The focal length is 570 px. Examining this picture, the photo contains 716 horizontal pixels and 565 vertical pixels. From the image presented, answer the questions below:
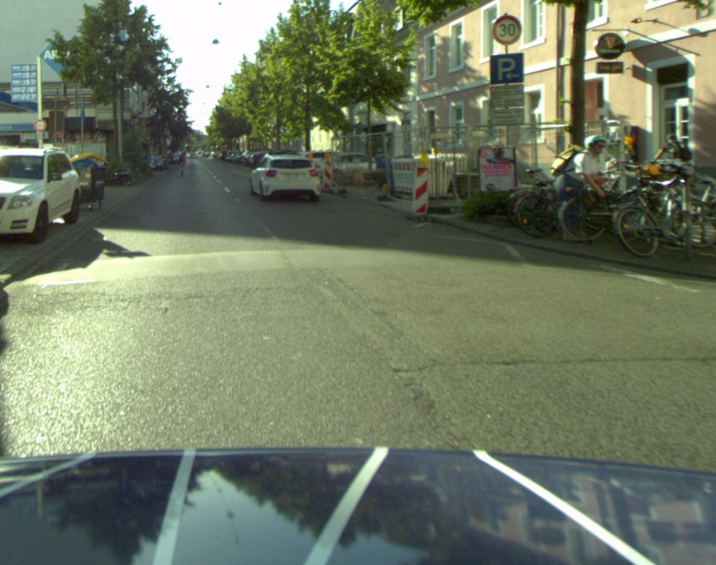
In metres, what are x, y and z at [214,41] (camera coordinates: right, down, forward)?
(-6.98, -12.01, 26.44)

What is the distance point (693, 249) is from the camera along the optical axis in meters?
8.84

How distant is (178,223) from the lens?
1263cm

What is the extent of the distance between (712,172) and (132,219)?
1406 cm

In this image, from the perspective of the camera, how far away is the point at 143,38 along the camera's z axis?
23.2m

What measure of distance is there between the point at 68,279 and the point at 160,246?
2.49m

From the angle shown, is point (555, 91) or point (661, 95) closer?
point (661, 95)

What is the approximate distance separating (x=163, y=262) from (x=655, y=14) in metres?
15.5

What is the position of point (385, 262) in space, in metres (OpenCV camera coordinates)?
(0.30, -0.29, 8.43)

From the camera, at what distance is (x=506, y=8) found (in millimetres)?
23486

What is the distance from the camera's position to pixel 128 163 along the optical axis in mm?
27744

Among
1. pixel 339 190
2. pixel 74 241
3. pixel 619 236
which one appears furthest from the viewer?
pixel 339 190

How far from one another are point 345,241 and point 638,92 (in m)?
12.0

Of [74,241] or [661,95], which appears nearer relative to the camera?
[74,241]

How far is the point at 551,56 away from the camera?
21271mm

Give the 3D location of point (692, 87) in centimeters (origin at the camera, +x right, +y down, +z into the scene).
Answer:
(798, -502, 1639)

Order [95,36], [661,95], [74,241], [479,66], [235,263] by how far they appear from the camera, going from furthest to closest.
1. [479,66]
2. [95,36]
3. [661,95]
4. [74,241]
5. [235,263]

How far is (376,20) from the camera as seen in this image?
21964 mm

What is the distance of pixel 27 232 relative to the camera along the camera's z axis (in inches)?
323

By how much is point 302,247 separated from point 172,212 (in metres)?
7.03

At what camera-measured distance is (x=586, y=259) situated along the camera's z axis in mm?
9545

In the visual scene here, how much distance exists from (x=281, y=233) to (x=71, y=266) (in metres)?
4.00

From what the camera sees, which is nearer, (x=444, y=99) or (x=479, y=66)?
(x=479, y=66)
